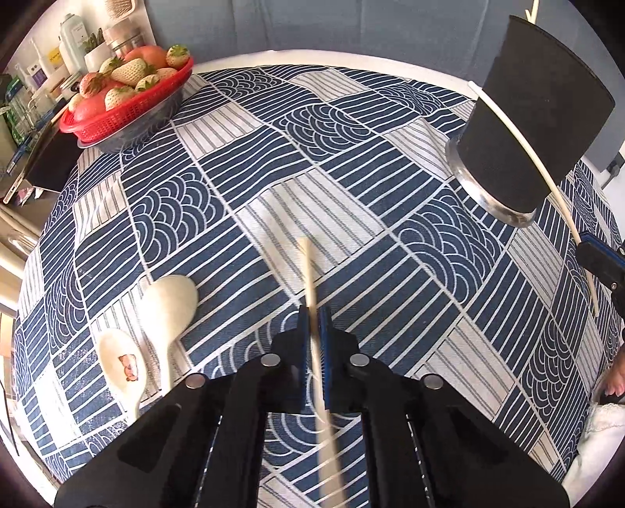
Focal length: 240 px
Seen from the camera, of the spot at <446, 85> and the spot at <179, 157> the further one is the spot at <446, 85>.
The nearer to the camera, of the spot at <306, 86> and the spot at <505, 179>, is the spot at <505, 179>.
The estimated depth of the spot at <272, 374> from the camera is 7.1 cm.
